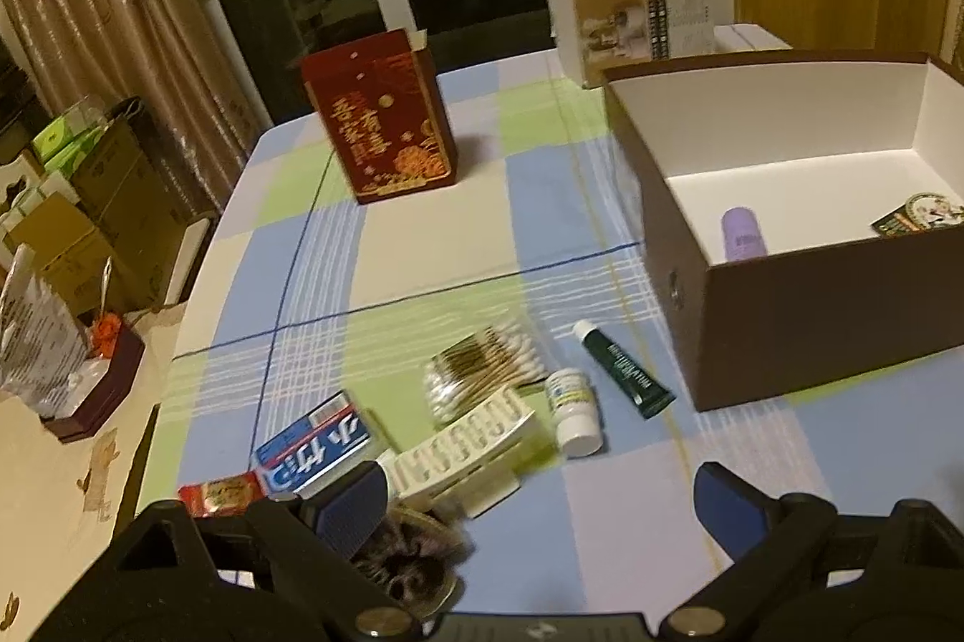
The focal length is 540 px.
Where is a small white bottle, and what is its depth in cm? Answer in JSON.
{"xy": [566, 388], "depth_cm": 30.8}
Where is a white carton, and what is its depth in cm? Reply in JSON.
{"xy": [634, 10], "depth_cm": 53.1}
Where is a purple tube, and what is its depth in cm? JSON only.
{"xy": [741, 230], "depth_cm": 36.6}
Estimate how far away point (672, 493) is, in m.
0.282
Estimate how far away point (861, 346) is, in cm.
27.9
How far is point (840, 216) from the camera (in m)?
0.397
